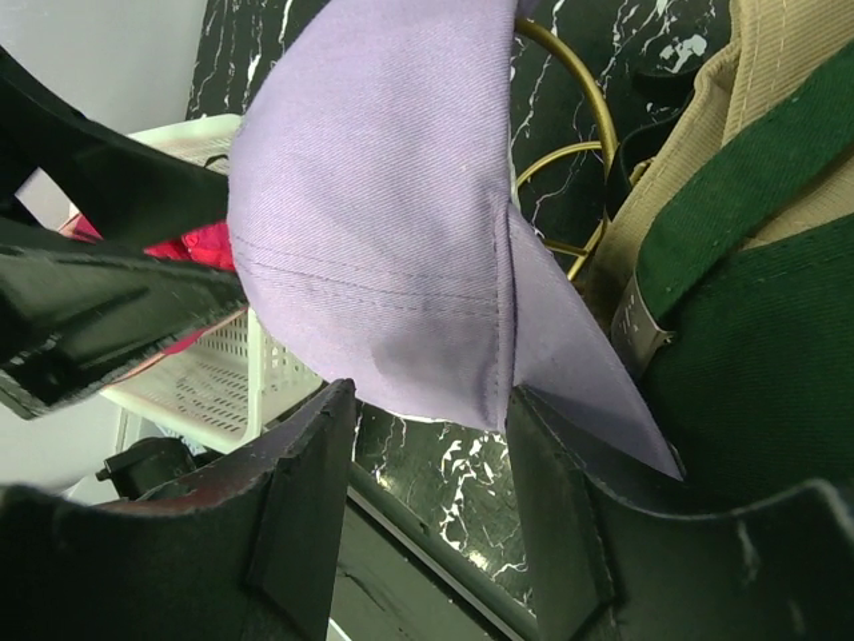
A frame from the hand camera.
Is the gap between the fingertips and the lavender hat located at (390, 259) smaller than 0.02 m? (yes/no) no
